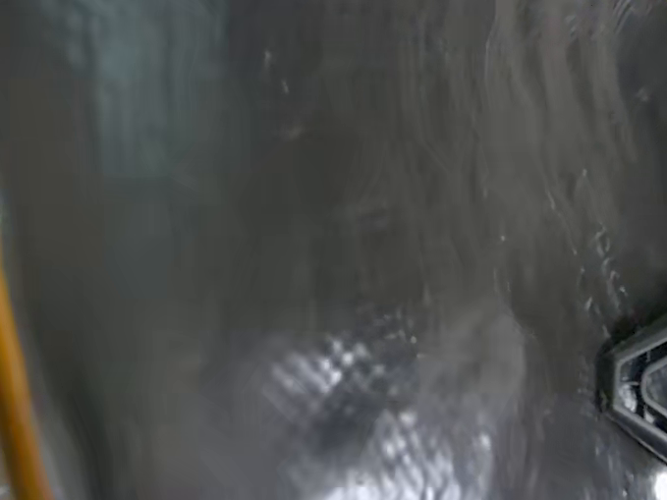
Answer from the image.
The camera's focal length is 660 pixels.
Q: How far does the camera sit from the point at x=101, y=185 in millimeters? Roughly is fine. Don't use digits.
A: sixty-five millimetres
Q: Does the point at x=434, y=423 lie farther from the camera than the point at x=511, y=361? Answer yes or no.
A: no
Q: Which is at a greater distance from the camera, the point at x=286, y=4 or the point at x=475, y=361?
A: the point at x=475, y=361
Q: I want the depth gap: how far behind the point at x=318, y=198 is the point at x=520, y=150 in millimeters? Roughly is fine. Don't use digits.
A: forty-six millimetres
